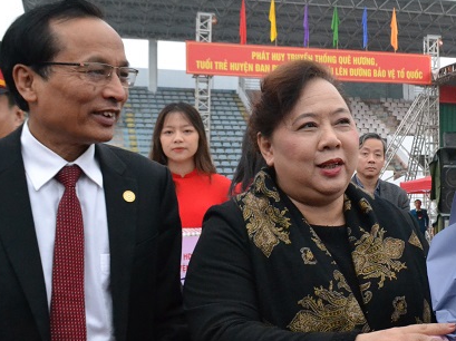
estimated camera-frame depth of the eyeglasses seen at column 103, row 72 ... 1.49 m
